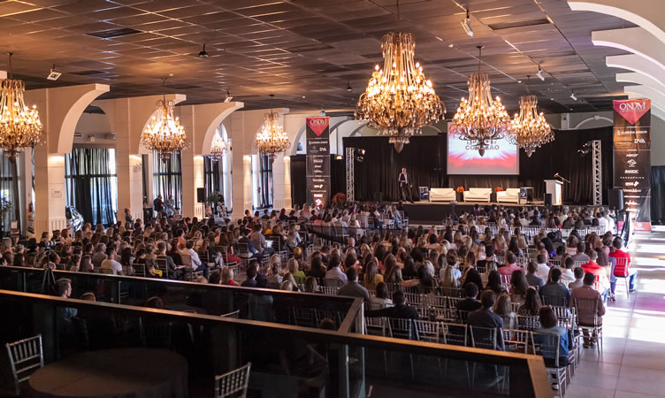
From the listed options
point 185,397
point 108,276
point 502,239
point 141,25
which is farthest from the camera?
point 502,239

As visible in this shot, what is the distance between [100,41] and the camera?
418 inches

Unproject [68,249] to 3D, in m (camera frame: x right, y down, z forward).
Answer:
(-4.90, 0.94, 11.34)

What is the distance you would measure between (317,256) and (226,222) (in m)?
6.20

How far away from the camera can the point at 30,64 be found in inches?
505

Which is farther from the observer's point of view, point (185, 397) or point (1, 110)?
point (1, 110)

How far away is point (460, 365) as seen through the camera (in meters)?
3.01

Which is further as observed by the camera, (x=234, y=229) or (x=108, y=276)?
(x=234, y=229)

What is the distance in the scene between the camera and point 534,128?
14539 mm

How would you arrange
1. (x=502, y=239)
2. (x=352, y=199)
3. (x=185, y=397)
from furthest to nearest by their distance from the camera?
(x=352, y=199)
(x=502, y=239)
(x=185, y=397)

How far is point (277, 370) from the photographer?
3738mm

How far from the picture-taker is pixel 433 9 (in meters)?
8.80

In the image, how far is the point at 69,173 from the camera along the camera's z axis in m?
23.6

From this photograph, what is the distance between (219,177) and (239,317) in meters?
26.5

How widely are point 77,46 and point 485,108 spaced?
748 cm

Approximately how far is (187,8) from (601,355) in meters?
7.15

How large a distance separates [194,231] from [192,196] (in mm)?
7562

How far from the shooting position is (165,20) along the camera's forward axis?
9164mm

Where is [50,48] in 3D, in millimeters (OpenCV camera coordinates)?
(-5168, -2766, 11203)

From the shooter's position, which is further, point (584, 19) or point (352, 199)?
point (352, 199)

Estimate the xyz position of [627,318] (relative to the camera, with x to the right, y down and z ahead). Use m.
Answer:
(4.63, 1.88, 9.58)

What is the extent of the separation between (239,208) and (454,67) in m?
12.1

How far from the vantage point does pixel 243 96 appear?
19.8 metres
